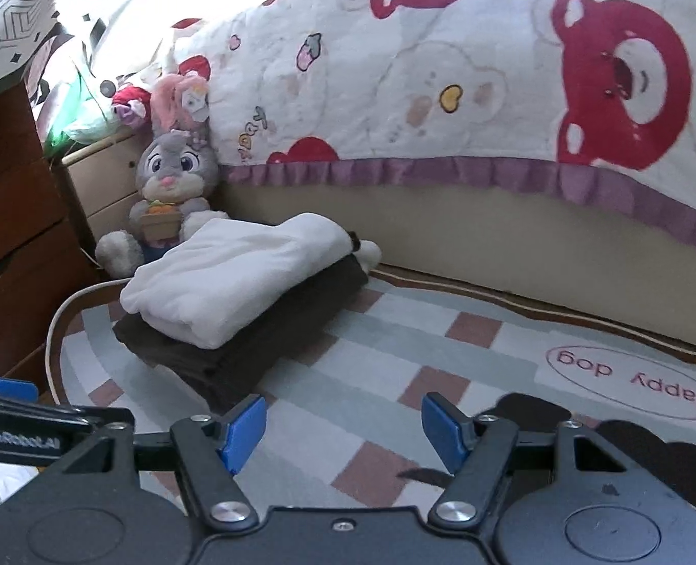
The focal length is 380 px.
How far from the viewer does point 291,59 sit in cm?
62.2

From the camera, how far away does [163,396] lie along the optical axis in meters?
0.498

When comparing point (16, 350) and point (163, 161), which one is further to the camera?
point (163, 161)

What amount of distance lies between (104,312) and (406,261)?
0.613 metres

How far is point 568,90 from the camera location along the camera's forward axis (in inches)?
14.94

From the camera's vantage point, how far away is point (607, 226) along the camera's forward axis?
43.1 centimetres

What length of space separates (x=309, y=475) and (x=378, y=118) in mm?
509

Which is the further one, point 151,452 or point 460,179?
point 460,179

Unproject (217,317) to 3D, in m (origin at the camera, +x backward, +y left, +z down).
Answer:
(-0.411, 0.145, 0.037)

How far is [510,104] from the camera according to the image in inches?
17.32

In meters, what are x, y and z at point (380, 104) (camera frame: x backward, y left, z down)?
(-0.554, -0.051, -0.278)

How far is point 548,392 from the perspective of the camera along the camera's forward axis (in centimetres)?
40.2

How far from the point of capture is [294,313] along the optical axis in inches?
19.78

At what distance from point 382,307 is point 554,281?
0.892 ft

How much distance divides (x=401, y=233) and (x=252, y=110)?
397 millimetres

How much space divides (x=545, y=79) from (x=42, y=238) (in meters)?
0.822

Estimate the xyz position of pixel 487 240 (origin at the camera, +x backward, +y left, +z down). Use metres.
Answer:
(-0.563, -0.213, -0.067)

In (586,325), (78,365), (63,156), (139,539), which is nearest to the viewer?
(139,539)

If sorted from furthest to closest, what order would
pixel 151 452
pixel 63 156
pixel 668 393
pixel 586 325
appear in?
pixel 63 156 → pixel 586 325 → pixel 668 393 → pixel 151 452

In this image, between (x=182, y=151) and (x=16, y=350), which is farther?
(x=182, y=151)

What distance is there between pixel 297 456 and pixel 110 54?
1.184 metres

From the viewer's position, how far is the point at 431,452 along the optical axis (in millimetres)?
367

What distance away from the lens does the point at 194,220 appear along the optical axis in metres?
0.750
